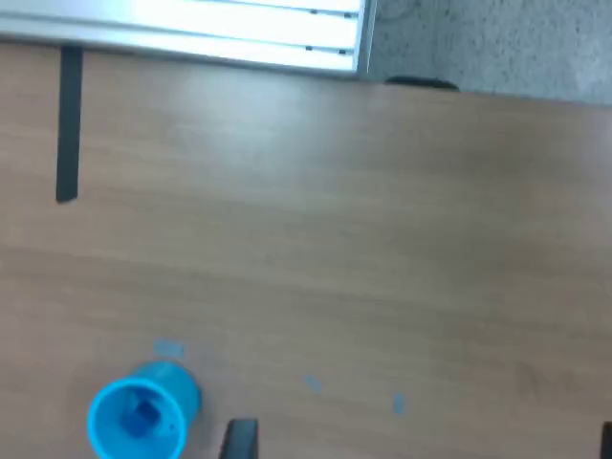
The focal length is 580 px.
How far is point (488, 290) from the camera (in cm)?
58.9
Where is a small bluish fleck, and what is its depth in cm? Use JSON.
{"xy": [311, 382], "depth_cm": 62.3}
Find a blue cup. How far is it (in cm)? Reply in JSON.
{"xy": [141, 415], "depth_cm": 61.7}
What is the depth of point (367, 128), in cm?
57.7
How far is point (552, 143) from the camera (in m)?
0.561
